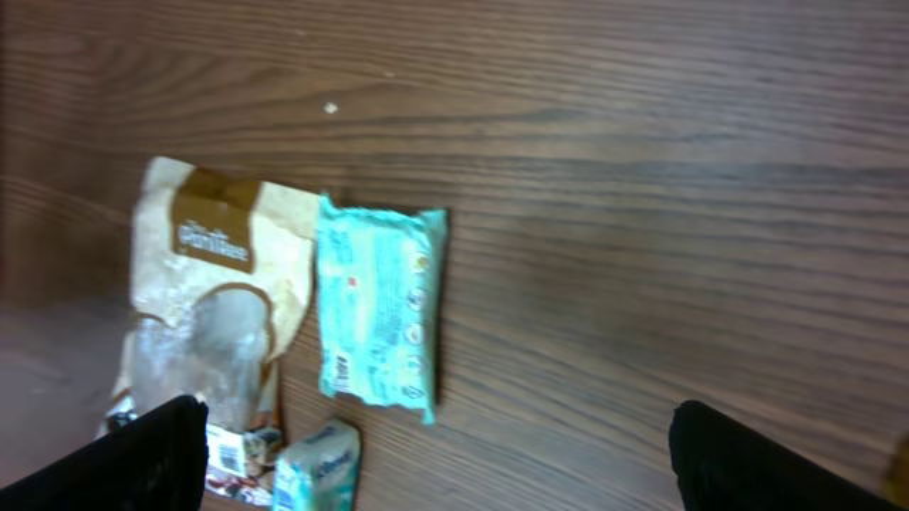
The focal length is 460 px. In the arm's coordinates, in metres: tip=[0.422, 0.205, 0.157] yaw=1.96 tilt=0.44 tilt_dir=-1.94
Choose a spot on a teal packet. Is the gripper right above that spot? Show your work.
Teal packet: at (379, 246)
Going straight down, the gripper lands at: (549, 281)
Gap right in the image ≈ -0.088 m
Gap up in the image ≈ 0.018 m
Image right, in the arm's axes = (cos(yaw), sin(yaw)) = (cos(1.96), sin(1.96)) = (-0.379, 0.925)
Image up, in the arm's axes = (-sin(yaw), cos(yaw)) = (-0.925, -0.379)
Move = gap right × image right + gap up × image up = -0.088 × (-0.379, 0.925) + 0.018 × (-0.925, -0.379) = (0.017, -0.088) m
New position = tip + move = (0.422, 0.205) + (0.017, -0.088) = (0.439, 0.117) m
Length of the move = √(0.017² + (-0.088)²) = 0.090 m
Lined up (within 0.02 m)? 0.090 ≥ 0.02, so no
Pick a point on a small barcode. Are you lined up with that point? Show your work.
Small barcode: at (229, 452)
Going straight down, the gripper lands at: (549, 281)
Gap right in the image ≈ -0.203 m
Gap up in the image ≈ -0.125 m
Image right, in the arm's axes = (cos(yaw), sin(yaw)) = (cos(1.96), sin(1.96)) = (-0.379, 0.925)
Image up, in the arm's axes = (-sin(yaw), cos(yaw)) = (-0.925, -0.379)
Move = gap right × image right + gap up × image up = -0.203 × (-0.379, 0.925) + (-0.125) × (-0.925, -0.379) = (0.193, -0.140) m
New position = tip + move = (0.422, 0.205) + (0.193, -0.140) = (0.615, 0.065) m
Length of the move = √(0.193² + (-0.140)²) = 0.238 m
Lined up (within 0.02 m)? 0.238 ≥ 0.02, so no
